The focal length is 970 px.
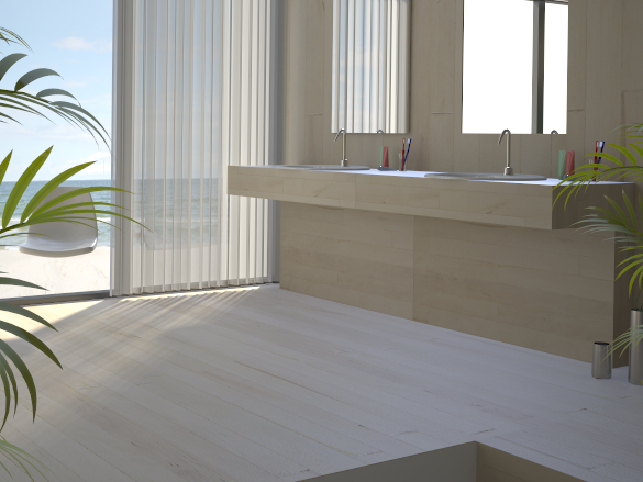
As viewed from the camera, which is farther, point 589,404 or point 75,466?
point 589,404

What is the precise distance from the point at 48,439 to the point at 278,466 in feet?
2.43

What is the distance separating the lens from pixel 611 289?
422cm

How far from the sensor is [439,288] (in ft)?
16.5

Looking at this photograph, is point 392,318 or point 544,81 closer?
point 544,81

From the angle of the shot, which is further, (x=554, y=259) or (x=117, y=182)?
(x=117, y=182)

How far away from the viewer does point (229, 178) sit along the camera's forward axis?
5.81 m

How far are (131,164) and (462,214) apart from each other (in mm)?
2097

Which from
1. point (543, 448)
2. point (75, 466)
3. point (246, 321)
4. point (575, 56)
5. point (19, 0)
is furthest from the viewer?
point (19, 0)

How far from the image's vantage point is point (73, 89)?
15299 millimetres

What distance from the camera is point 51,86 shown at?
15.2 meters

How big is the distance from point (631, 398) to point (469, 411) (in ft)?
2.22

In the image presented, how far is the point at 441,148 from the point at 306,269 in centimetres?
124

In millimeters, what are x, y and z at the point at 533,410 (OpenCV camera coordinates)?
(741, 589, 3574)

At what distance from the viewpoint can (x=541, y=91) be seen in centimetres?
460

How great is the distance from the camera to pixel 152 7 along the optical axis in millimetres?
5490

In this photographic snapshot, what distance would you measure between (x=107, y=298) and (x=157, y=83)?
1.28 metres

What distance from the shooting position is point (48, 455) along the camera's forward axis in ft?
9.54

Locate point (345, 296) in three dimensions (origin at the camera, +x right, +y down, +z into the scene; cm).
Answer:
(13, 31, 563)

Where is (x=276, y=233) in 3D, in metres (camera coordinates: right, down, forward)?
(-0.29, -0.05, 6.19)

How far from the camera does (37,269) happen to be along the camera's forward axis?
15400 mm

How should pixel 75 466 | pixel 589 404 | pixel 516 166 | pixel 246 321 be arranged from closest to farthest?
pixel 75 466 < pixel 589 404 < pixel 516 166 < pixel 246 321

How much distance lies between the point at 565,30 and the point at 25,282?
364 cm
